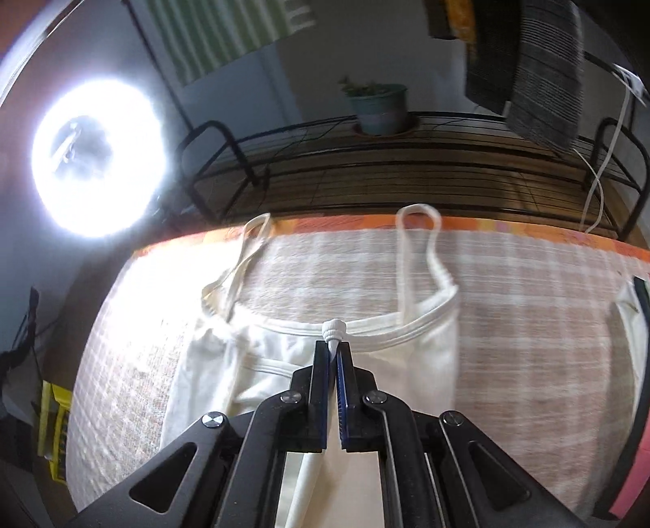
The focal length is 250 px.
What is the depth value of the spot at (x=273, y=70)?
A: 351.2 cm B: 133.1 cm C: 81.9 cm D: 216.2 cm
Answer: C
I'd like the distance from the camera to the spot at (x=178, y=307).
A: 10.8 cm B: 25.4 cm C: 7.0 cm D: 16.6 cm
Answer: B
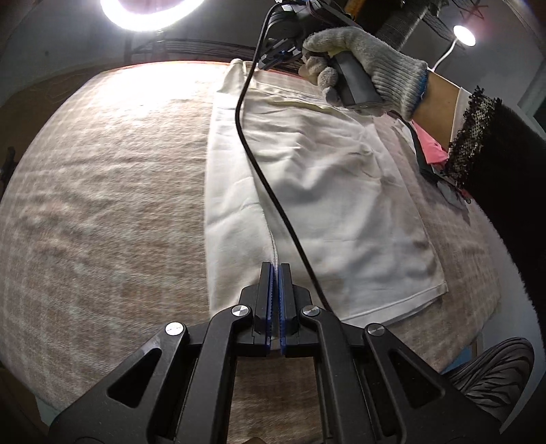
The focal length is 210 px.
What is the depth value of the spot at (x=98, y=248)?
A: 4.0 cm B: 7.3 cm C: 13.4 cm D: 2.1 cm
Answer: C
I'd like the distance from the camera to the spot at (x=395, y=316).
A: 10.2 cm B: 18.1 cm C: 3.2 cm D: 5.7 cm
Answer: B
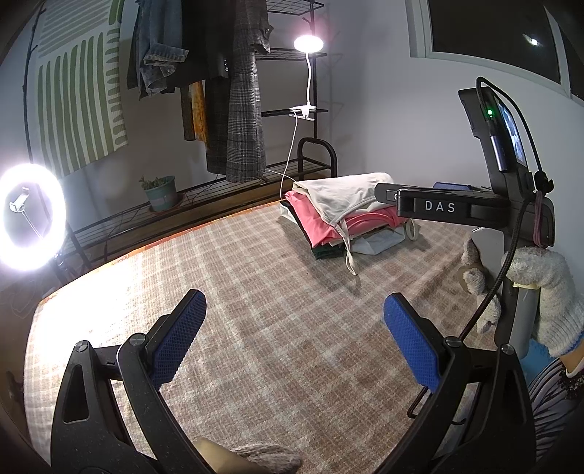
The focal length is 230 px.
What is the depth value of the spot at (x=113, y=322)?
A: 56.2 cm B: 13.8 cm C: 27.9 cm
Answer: C
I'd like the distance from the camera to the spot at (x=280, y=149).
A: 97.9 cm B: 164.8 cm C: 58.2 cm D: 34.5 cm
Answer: B
